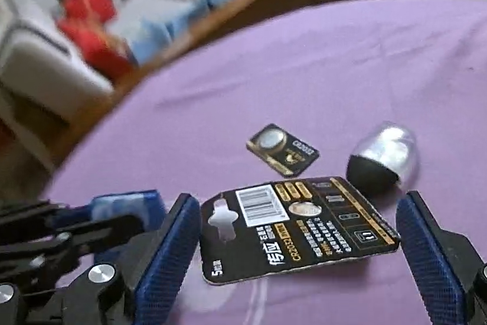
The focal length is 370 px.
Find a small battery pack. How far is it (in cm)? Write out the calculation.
Position in the image: (284, 158)
Opposite edges: (270, 167), (292, 135)
Size in pixels = sqrt((292 - 270)^2 + (167 - 135)^2) = 39 px
Physical size: about 2.8 cm
Depth = focal length * physical size / size in pixels = 370 * 2.8 / 39 = 26.6 cm
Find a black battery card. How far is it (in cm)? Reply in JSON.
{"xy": [301, 231], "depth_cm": 12.6}
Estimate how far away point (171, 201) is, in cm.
26.2
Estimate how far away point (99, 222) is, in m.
0.17
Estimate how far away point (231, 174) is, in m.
0.26
